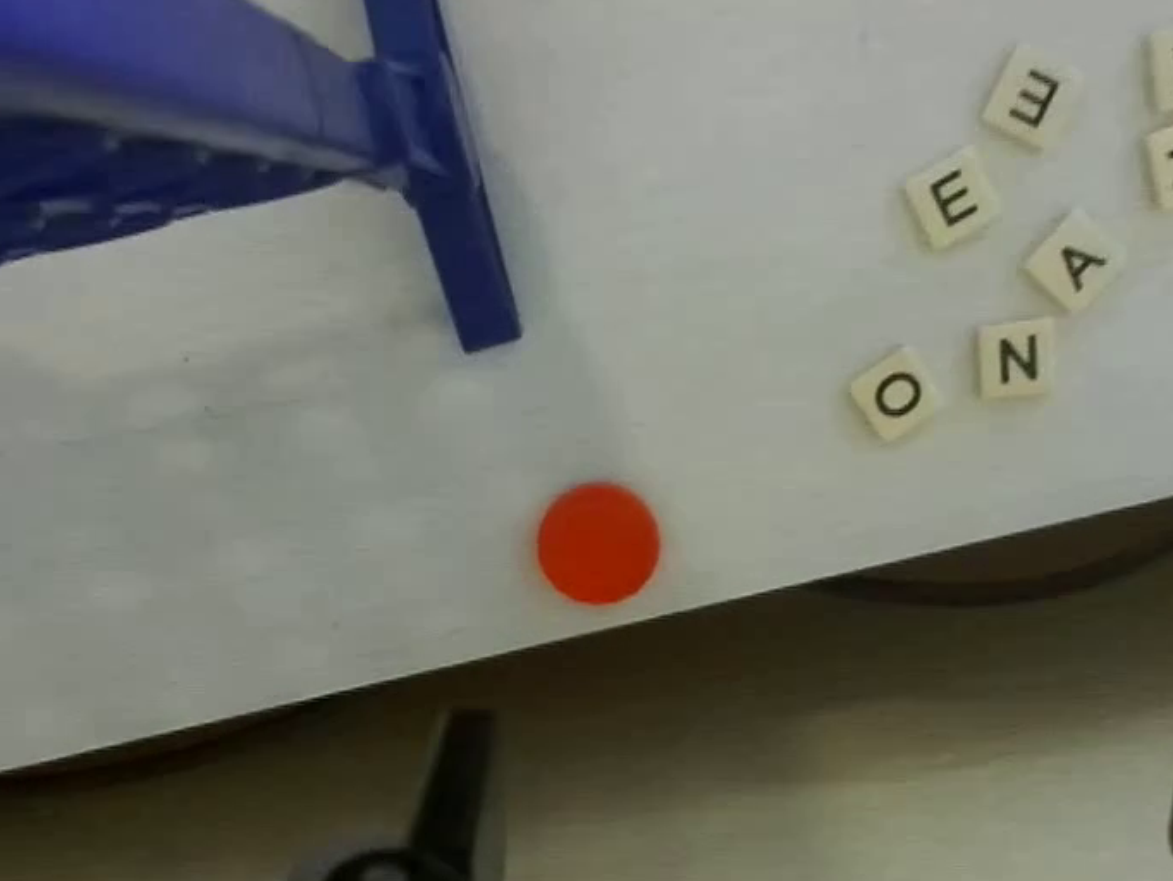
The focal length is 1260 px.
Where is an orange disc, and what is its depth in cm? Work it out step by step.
Pixel: (599, 544)
Edge pixels: (537, 543), (659, 543)
Span in pixels = 659 − 537 = 122 px
Actual span ≈ 3.2 cm
Depth = focal length × actual span ÷ span in pixels = 1260 × 3.2 ÷ 122 = 33.0 cm
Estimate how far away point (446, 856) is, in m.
0.12
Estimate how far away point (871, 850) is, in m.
0.34
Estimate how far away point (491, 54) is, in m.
0.30
